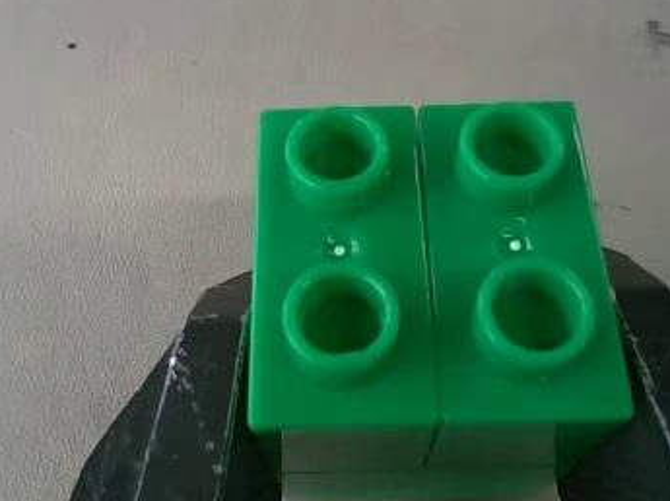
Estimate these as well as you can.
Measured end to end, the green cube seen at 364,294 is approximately 3.7 cm.
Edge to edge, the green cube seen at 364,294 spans 1.7 cm.
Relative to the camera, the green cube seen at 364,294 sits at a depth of 7.1 cm.
